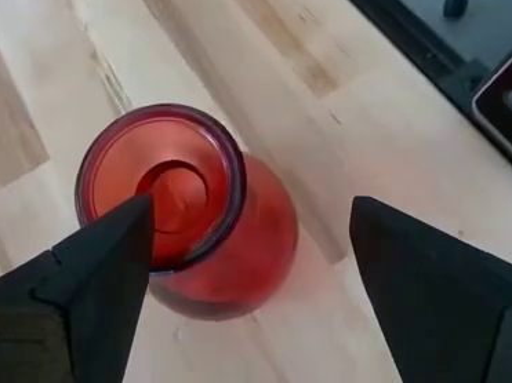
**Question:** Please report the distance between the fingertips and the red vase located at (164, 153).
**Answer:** ~3.0 centimeters

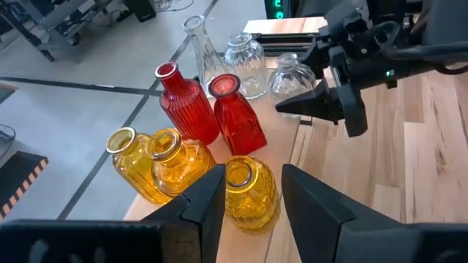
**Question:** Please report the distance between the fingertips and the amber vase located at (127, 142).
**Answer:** ~19.3 centimeters

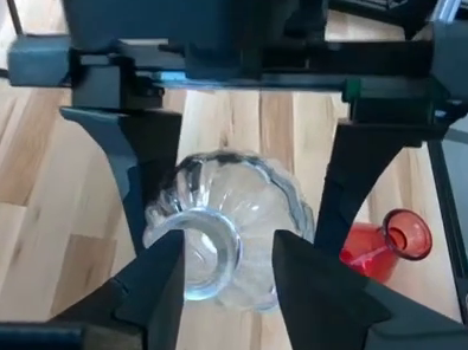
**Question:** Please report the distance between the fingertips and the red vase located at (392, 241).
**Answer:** ~25.9 centimeters

